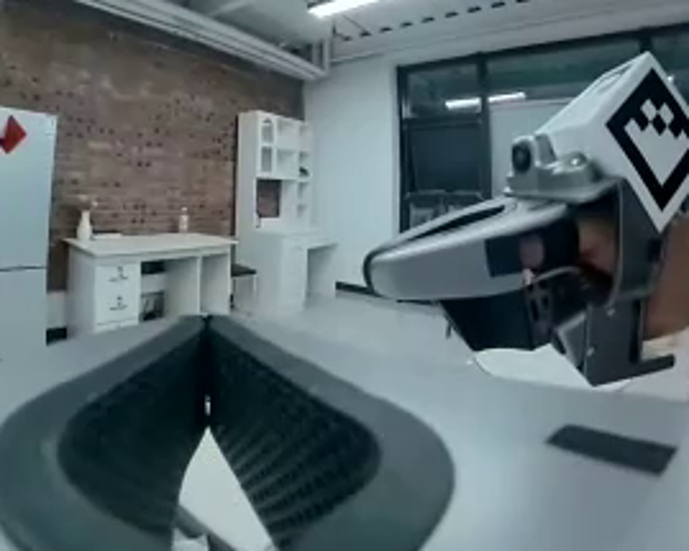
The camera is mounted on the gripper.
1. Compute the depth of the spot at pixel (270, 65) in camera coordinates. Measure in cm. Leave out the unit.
351.0
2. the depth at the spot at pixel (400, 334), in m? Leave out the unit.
3.446
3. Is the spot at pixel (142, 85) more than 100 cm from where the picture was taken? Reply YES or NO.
YES
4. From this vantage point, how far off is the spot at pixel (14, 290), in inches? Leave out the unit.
60.8
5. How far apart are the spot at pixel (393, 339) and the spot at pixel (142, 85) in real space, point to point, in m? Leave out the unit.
2.831
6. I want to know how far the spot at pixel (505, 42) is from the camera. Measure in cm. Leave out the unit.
359.7
